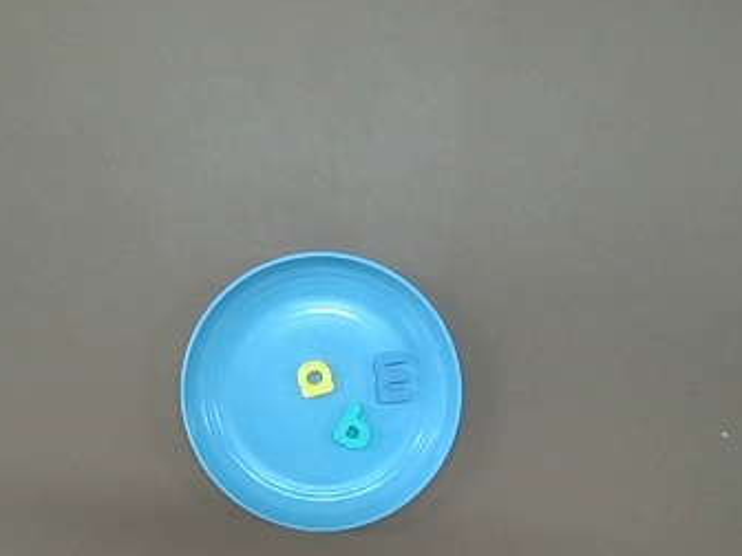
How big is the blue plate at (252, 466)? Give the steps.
Actual size ~ 19.8 cm
Edges: (179, 391), (462, 391)
Size in the image = 462 - 179 = 283 px
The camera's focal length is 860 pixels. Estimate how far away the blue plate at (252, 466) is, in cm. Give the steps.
Depth = focal length * actual size / size in the image = 860 * 19.8 / 283 = 60.2 cm
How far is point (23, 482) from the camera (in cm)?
64.2
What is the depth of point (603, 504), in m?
0.632
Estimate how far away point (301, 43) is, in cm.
59.2
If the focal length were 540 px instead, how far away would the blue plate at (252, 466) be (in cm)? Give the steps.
Depth = focal length * actual size / size in the image = 540 * 19.8 / 283 = 37.8 cm
